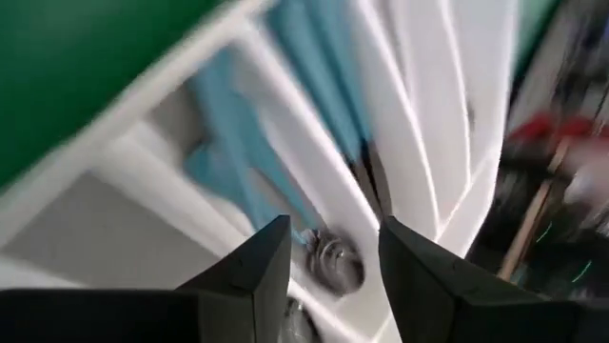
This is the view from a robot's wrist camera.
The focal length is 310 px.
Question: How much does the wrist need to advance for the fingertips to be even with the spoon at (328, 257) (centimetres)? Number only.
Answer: 6.9

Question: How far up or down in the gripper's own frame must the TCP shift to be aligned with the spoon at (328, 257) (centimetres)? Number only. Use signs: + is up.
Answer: -6.3

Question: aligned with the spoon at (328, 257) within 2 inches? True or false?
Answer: False.

